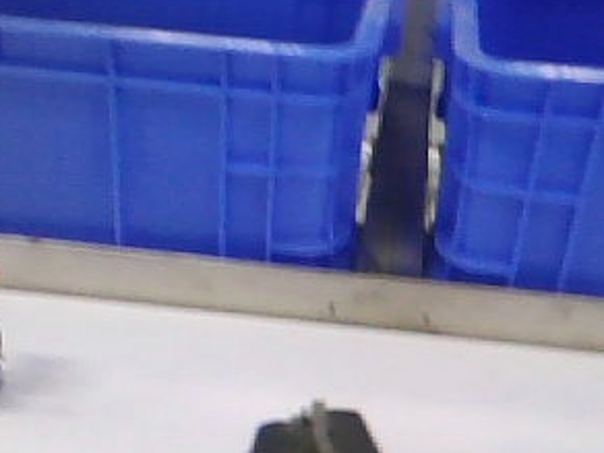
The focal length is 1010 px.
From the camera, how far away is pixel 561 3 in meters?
0.767

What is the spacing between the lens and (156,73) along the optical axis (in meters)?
0.531

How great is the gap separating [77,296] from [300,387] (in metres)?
0.160

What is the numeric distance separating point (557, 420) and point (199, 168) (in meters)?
0.233

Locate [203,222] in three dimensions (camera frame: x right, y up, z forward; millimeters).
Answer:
(-57, 2, 582)

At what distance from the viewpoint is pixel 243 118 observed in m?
0.539

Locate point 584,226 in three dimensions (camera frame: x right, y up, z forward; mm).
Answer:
(152, 0, 547)

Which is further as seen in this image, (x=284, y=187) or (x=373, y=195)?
(x=373, y=195)

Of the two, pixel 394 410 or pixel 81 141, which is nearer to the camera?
pixel 394 410

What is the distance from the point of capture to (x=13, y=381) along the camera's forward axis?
0.530 m

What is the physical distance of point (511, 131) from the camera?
1.716 feet

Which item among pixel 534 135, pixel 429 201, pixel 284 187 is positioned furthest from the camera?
pixel 429 201

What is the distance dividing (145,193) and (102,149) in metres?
0.035

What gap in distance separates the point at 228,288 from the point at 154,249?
0.165 feet

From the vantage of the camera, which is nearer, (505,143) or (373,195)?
(505,143)

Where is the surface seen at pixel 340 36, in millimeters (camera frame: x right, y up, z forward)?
(31, 152, 807)

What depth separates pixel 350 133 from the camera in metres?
0.553

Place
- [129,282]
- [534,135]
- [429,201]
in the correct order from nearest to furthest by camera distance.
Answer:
[534,135], [129,282], [429,201]

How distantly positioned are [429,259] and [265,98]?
146 millimetres

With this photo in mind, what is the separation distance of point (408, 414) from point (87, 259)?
0.211m

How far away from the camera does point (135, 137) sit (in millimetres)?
556

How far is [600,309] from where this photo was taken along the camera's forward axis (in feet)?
1.851

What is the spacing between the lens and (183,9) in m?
0.833
